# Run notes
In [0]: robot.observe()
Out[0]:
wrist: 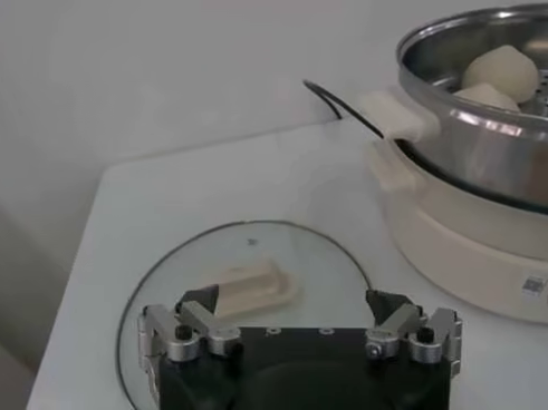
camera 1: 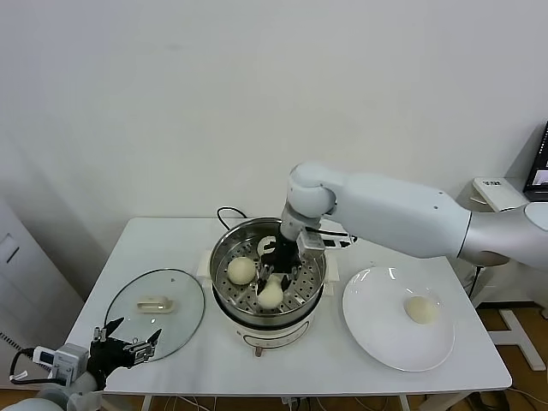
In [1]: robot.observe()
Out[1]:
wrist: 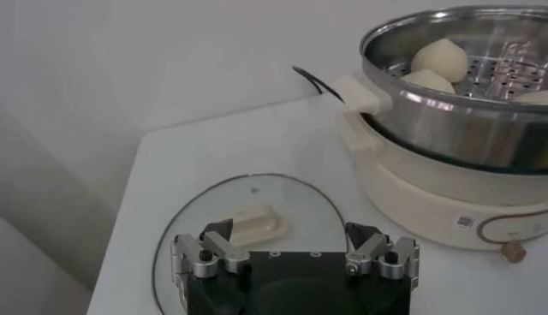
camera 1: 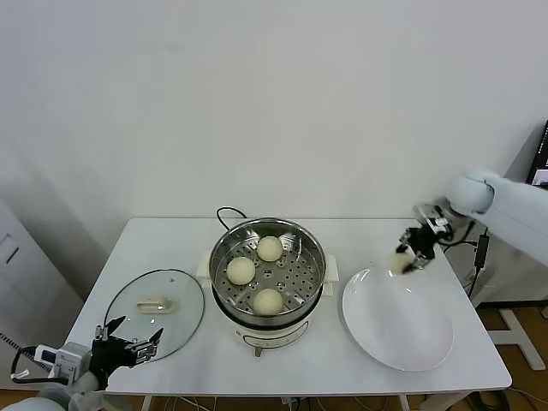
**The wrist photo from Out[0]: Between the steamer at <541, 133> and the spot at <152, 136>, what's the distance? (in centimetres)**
I get 56.2 centimeters.

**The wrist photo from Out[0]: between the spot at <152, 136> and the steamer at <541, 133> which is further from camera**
The spot at <152, 136>, by depth.

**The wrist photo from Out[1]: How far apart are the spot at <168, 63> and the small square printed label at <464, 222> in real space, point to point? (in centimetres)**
Roughly 57.8 centimeters in a straight line.

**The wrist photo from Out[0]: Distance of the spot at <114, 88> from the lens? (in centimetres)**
The depth is 58.3 centimeters.

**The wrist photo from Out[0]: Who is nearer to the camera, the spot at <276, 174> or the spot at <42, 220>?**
The spot at <276, 174> is nearer the lens.

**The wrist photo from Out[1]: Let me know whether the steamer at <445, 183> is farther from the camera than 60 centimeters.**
no

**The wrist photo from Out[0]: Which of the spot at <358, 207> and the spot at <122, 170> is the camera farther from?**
The more distant is the spot at <122, 170>.

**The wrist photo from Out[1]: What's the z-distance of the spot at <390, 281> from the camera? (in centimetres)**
Around 14.6 centimeters.

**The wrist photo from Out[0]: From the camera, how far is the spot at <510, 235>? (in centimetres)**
It's 30.1 centimeters away.

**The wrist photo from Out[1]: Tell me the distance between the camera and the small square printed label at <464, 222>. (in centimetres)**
I'd estimate 32.4 centimeters.

